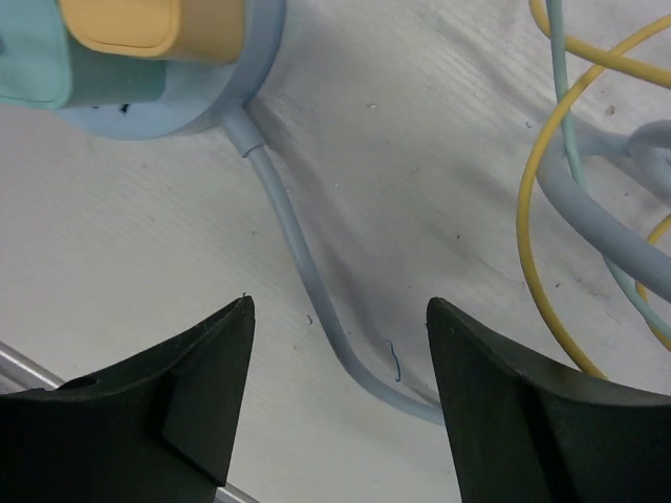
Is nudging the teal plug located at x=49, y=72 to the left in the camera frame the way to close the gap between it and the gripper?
No.

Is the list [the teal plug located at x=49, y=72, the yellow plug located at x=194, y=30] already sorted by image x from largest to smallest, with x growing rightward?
No.

